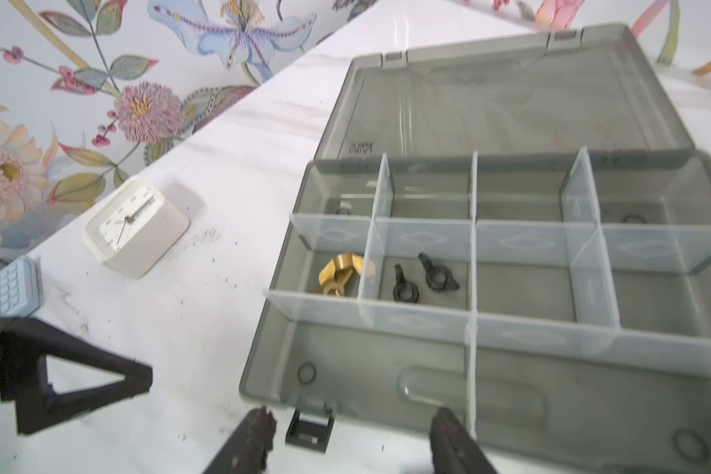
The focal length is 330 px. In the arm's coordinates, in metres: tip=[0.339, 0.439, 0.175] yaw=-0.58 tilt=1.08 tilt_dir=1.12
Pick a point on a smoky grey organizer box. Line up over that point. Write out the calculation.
Smoky grey organizer box: pixel (508, 157)
Going straight down, the gripper lands at: (398, 455)
Gap right in the picture ≈ 0.110 m
Gap up in the picture ≈ 0.184 m
Picture right, in the arm's axes = (cos(yaw), sin(yaw)) = (cos(-0.58), sin(-0.58)) = (0.836, -0.548)
Picture up, in the arm's axes = (-sin(yaw), cos(yaw)) = (0.548, 0.836)
Move = gap right × picture right + gap up × picture up = 0.110 × (0.836, -0.548) + 0.184 × (0.548, 0.836) = (0.193, 0.094) m
New position = tip + move = (0.339, 0.439) + (0.193, 0.094) = (0.532, 0.533) m
Distance to move = √(0.193² + 0.094²) = 0.215 m
Lined up to begin with (within 0.02 m)? 0.215 ≥ 0.02, so no
